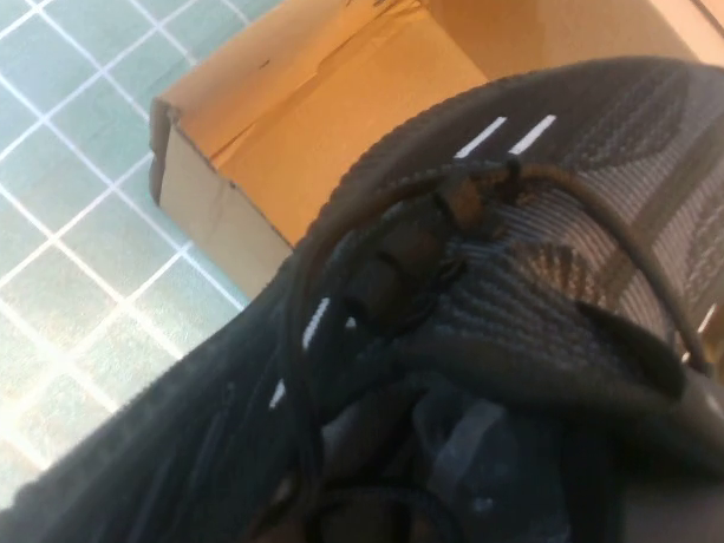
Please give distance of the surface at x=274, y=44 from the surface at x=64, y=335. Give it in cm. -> Looks like 18.2 centimetres.
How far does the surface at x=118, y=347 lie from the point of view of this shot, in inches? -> I'd estimate 14.3 inches.
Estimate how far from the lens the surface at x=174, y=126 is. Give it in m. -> Depth: 0.263 metres.
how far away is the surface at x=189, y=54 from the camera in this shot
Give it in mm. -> Around 402 millimetres.
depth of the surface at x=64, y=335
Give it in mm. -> The depth is 357 millimetres.
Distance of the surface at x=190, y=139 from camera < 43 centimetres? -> Yes
